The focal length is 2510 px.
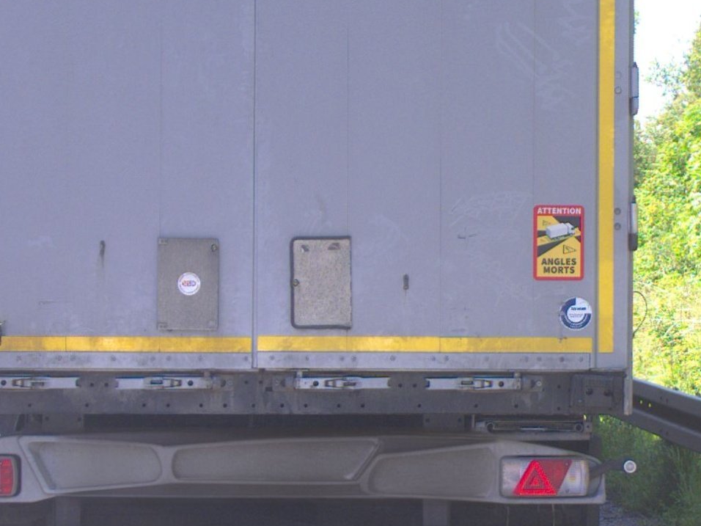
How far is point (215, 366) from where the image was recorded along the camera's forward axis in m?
8.37

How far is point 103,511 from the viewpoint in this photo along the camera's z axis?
28.7 feet

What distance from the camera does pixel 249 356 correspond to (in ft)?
27.4

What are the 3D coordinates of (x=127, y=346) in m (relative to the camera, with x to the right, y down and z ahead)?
(-0.74, 0.28, 8.33)

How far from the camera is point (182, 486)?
856 centimetres

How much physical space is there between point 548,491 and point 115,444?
2154 millimetres

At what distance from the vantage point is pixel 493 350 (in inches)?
328

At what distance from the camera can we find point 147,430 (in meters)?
10.7

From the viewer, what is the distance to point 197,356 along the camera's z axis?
27.4 feet

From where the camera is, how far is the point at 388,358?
8.31 metres

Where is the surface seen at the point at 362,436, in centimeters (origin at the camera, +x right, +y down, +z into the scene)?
(6, 81, 1183)

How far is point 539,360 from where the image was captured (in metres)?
8.30

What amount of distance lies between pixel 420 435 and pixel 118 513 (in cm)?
192

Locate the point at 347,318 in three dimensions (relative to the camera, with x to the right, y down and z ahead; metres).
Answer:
(-0.01, 0.19, 8.53)
